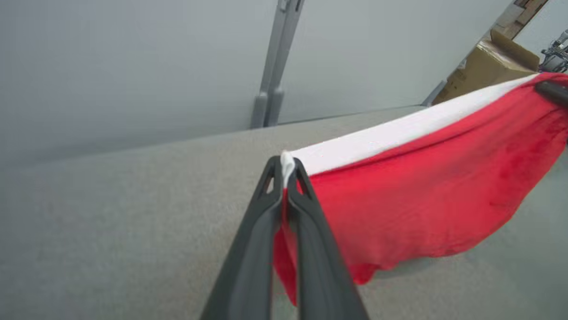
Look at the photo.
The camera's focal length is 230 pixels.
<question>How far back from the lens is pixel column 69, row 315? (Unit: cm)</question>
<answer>17.9 centimeters</answer>
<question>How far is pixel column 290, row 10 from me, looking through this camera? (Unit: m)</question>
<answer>0.477 meters</answer>
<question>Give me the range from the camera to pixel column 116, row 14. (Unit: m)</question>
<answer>0.345 meters</answer>
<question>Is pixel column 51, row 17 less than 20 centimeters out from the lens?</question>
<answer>No</answer>
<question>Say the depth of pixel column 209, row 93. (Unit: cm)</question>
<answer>54.3 centimeters</answer>
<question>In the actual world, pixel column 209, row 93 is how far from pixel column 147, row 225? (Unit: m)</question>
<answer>0.383 meters</answer>
